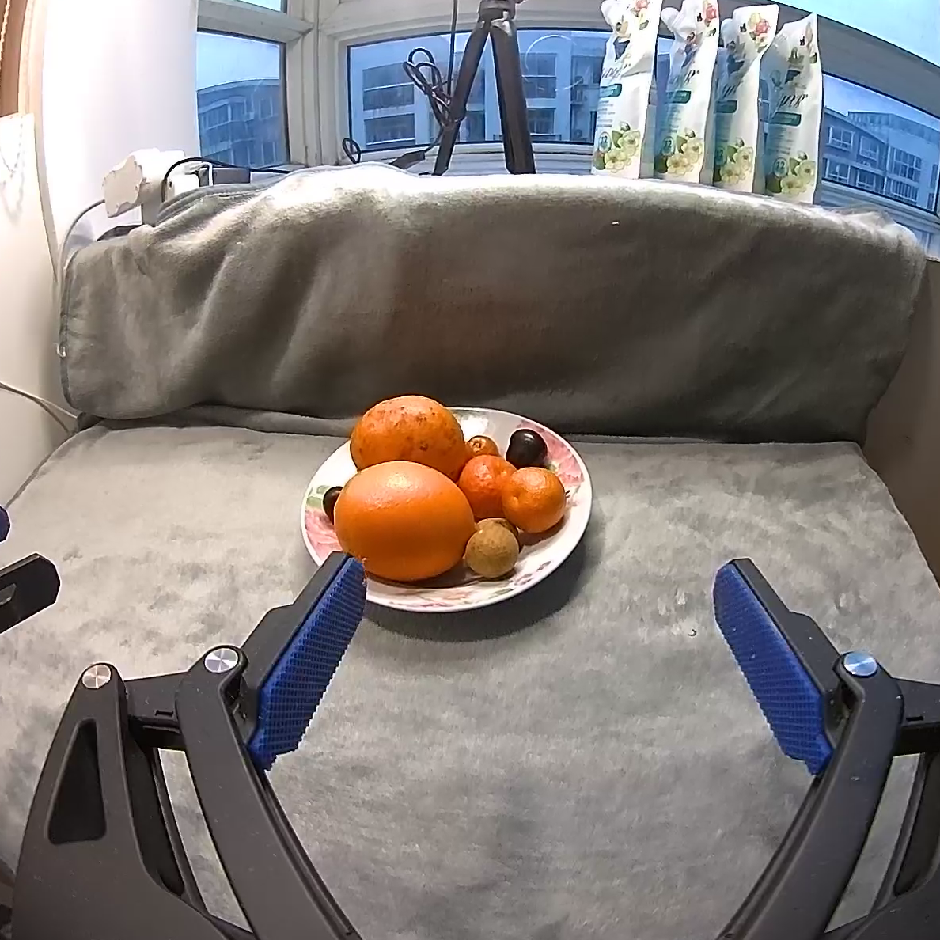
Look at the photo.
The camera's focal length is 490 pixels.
Does the small tan fruit measure less than 0.062 m from side to side? Answer yes or no.
yes
what depth is the rolled grey blanket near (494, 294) at
0.332 m
Need depth of the white flowered plate from the camera.
0.264 m
I need to know which of the tripod and the small tan fruit is farther from the camera.
the tripod
